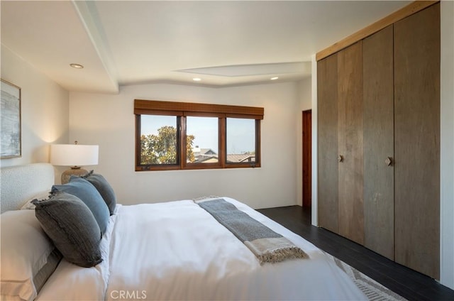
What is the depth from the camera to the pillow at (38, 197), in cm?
193.8
